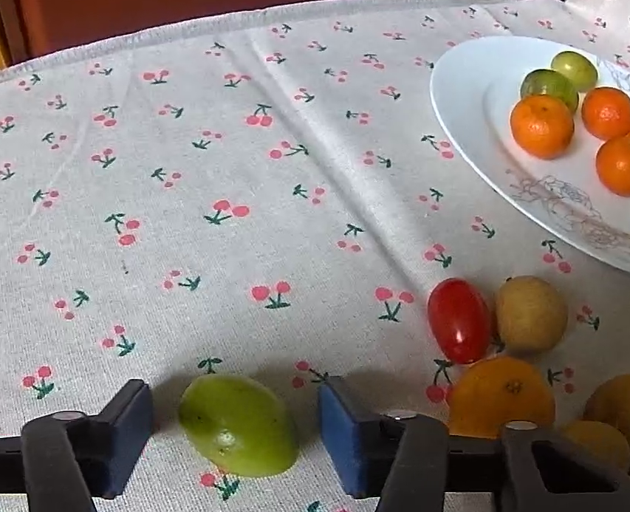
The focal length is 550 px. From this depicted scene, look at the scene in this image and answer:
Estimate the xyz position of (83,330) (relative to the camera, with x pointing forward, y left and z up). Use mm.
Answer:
(176, 79, -26)

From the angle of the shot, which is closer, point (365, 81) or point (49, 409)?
point (49, 409)

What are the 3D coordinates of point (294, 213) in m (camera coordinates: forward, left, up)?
(0.223, 0.008, 0.017)

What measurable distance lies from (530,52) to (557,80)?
71 mm

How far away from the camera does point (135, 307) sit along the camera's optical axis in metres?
0.18

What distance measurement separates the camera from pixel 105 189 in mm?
223

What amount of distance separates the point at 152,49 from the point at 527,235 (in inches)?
8.86

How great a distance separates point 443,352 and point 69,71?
0.24 metres

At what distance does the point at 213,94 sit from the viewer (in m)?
0.27

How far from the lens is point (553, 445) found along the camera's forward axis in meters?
0.09

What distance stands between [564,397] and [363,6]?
28.1 centimetres

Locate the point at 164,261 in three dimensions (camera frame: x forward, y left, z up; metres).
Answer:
(0.200, 0.056, -0.002)

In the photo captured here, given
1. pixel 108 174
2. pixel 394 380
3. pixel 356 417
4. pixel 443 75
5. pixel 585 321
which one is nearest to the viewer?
pixel 356 417

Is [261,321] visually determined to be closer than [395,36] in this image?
Yes

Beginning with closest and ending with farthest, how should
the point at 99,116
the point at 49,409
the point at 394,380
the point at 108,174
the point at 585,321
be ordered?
the point at 49,409 < the point at 394,380 < the point at 585,321 < the point at 108,174 < the point at 99,116

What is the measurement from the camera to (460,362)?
0.587ft

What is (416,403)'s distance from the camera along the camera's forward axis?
17.3 centimetres

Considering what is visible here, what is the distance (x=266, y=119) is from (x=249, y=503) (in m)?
0.18

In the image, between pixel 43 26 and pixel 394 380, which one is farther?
pixel 43 26

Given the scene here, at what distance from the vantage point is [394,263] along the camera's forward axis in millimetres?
211

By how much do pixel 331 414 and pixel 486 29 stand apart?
329 mm

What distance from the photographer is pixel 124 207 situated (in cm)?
21.6

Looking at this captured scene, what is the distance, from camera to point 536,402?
0.488 ft
